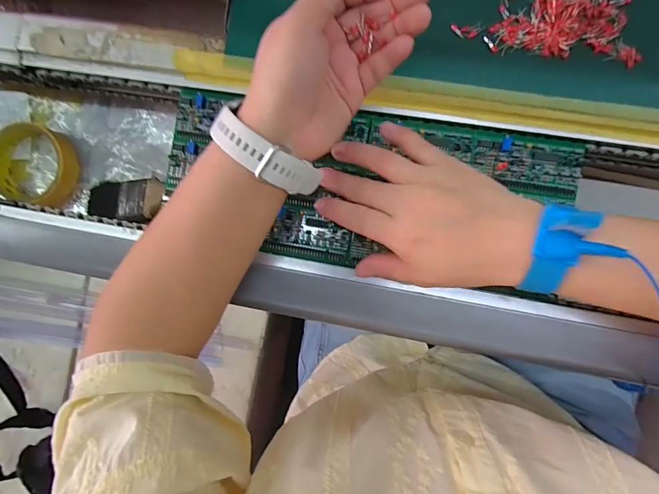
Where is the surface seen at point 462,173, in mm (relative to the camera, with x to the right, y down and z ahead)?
(85, -48, 254)

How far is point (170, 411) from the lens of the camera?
0.230 meters

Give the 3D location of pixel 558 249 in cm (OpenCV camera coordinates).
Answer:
(12.7, 0.2, 22.3)

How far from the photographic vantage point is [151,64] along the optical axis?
31.8cm

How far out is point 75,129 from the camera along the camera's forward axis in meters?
0.418

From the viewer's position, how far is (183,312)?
0.252 metres

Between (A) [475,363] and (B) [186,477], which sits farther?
(A) [475,363]

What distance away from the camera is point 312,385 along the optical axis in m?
0.474

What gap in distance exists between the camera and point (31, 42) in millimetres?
322

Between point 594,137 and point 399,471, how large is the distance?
0.941ft

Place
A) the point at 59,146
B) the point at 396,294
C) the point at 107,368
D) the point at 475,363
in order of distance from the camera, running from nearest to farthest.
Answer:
the point at 107,368 → the point at 396,294 → the point at 59,146 → the point at 475,363

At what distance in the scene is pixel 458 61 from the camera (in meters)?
0.313

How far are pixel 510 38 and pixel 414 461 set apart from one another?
31.9 cm

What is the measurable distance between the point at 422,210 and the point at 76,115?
1.339 feet

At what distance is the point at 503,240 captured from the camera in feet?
0.785

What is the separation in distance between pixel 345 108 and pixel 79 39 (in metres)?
0.256

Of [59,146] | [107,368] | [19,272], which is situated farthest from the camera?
[19,272]

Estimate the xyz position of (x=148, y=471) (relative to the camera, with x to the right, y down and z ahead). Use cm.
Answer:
(-9.8, 12.1, 20.0)

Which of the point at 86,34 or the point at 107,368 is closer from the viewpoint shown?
the point at 107,368

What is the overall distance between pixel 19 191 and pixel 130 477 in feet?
1.268

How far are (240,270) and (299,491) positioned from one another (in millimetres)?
142

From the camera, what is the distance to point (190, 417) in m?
0.236

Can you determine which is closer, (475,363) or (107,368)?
(107,368)
